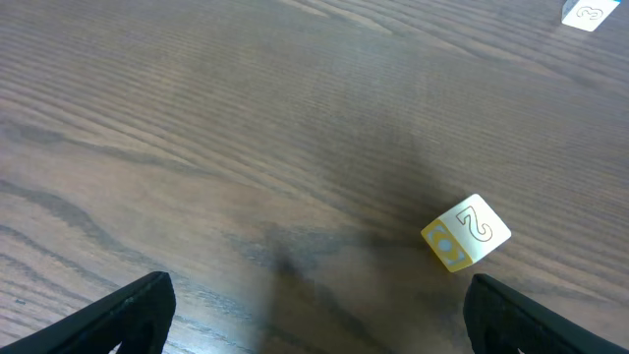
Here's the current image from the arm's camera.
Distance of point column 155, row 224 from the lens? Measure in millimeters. 197
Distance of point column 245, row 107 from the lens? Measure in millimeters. 240
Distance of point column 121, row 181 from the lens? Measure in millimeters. 208
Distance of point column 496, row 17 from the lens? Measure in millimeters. 303
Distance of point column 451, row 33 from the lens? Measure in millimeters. 289
